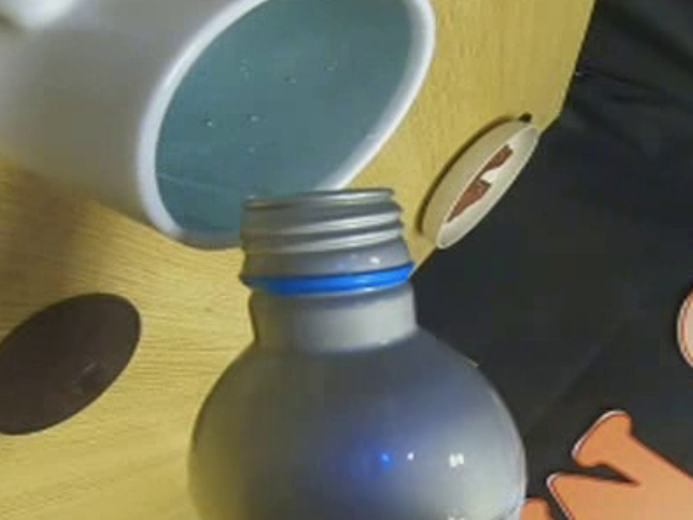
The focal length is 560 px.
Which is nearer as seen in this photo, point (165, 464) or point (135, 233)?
point (135, 233)

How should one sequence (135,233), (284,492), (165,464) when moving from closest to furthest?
(284,492) < (135,233) < (165,464)

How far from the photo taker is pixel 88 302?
0.910 feet

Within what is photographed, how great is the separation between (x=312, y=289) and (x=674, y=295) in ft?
2.745

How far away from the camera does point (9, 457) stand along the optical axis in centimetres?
28.0

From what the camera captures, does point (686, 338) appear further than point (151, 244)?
Yes

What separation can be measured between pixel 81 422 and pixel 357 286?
32.8 centimetres

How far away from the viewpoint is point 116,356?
0.335m

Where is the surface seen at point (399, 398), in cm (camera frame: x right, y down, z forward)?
(0.9, 2.7, 9.3)

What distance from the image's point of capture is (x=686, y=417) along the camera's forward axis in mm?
713

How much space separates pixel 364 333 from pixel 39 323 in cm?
21.9

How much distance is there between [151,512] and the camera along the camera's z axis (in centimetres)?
51.7

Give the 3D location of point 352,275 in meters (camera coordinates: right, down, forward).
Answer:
(0.001, 0.003, 0.095)

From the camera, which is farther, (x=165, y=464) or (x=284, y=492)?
(x=165, y=464)

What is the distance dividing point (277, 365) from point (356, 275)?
23mm

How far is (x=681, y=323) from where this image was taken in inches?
29.39

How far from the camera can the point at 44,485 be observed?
0.332 meters

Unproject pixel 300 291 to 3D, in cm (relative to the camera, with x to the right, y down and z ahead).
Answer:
(-0.8, 0.6, 9.6)

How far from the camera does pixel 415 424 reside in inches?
3.56

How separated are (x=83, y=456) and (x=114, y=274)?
0.188 m

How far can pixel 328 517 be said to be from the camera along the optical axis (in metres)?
0.085

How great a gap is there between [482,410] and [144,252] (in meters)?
0.248

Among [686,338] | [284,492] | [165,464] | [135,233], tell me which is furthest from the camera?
[686,338]
